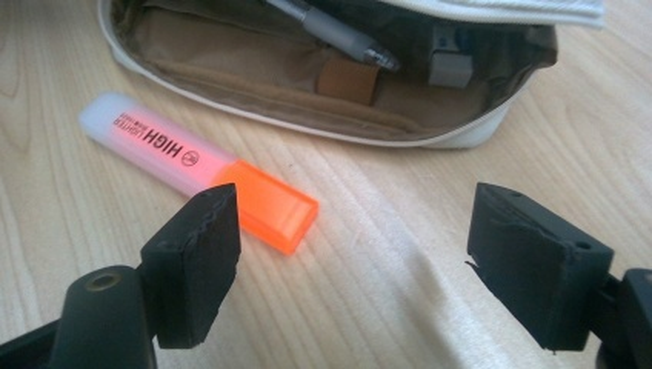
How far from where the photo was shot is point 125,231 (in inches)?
5.61

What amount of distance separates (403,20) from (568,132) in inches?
3.75

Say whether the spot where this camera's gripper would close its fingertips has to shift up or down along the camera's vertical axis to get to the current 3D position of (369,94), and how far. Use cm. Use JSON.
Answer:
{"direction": "up", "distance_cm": 4.7}

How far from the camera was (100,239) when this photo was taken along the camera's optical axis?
14.1cm

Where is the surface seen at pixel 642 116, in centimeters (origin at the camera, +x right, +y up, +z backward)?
(15.0, 3.2, -15.7)

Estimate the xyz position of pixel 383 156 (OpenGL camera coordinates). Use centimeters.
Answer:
(2.7, 1.3, -15.3)

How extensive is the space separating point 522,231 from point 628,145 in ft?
0.405

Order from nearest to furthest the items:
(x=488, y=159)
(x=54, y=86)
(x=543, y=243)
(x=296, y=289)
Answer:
(x=543, y=243)
(x=296, y=289)
(x=488, y=159)
(x=54, y=86)

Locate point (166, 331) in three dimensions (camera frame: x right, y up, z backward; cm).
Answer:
(-3.2, -3.0, -6.8)

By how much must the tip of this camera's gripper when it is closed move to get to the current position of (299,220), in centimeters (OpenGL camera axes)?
(-1.9, -0.7, -1.6)

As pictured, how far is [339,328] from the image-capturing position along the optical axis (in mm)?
123

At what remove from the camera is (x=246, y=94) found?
0.161 m

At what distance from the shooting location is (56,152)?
161mm

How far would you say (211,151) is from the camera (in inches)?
5.61

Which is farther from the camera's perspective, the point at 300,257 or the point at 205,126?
the point at 205,126

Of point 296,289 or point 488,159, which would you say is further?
point 488,159

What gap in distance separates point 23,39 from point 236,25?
13.2 cm

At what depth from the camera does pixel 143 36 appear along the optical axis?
0.584ft

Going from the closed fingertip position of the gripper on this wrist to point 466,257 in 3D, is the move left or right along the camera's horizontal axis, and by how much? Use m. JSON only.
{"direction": "right", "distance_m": 0.047}

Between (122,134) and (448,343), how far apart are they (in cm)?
15.8

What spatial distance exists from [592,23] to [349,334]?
0.425 ft

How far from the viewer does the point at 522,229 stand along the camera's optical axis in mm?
75

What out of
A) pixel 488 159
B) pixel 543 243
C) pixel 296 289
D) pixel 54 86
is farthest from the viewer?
pixel 54 86

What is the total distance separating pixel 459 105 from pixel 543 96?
0.160 feet

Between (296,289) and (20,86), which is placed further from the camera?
(20,86)

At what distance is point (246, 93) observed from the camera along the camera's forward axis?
0.161 metres

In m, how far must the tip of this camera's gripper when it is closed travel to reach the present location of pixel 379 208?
0.033
